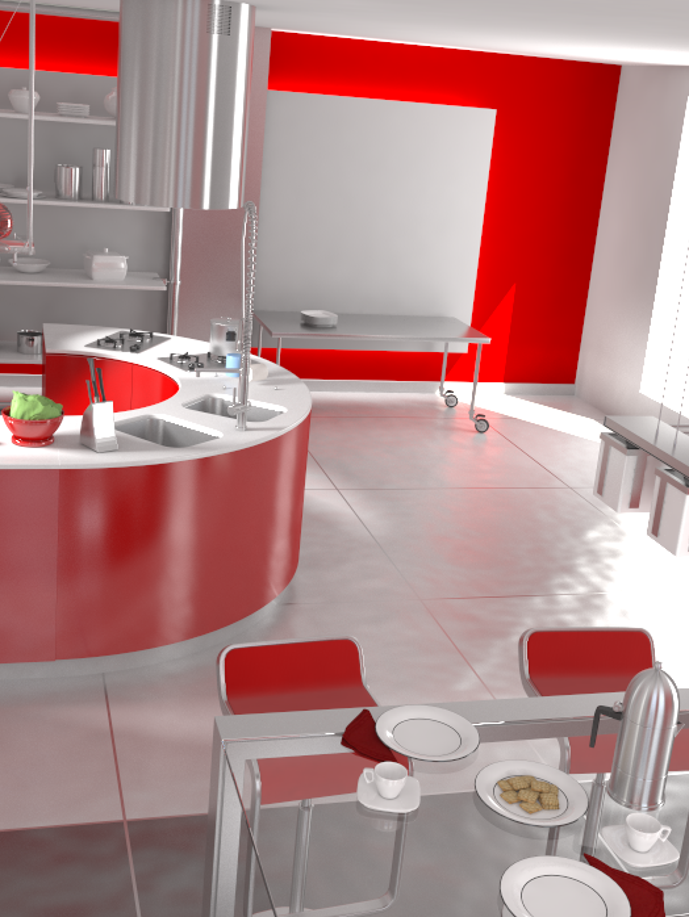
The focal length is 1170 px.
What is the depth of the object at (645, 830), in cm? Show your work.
Opposite edges: (626, 831), (670, 831)
Physical size ≈ 8.0 cm
Size in pixels = 670 − 626 = 44 px
Distance from the camera = focal length × physical size / size in pixels = 1170 × 8.0 / 44 = 212.7 cm
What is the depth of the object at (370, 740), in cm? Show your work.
Opposite edges: (362, 709), (396, 761)
Physical size ≈ 12.6 cm
Size in pixels = √((396 − 362)² + (761 − 709)²) = 62 px
Distance from the camera = focal length × physical size / size in pixels = 1170 × 12.6 / 62 = 237.8 cm
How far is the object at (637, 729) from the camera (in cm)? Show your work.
Opposite edges: (657, 661), (627, 807)
Physical size ≈ 28.6 cm
Size in pixels = √((657 − 627)² + (807 − 661)²) = 149 px
Distance from the camera = focal length × physical size / size in pixels = 1170 × 28.6 / 149 = 224.6 cm
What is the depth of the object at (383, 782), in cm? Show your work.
Opposite edges: (363, 776), (407, 776)
Physical size ≈ 8.3 cm
Size in pixels = 407 − 363 = 44 px
Distance from the camera = focal length × physical size / size in pixels = 1170 × 8.3 / 44 = 220.7 cm
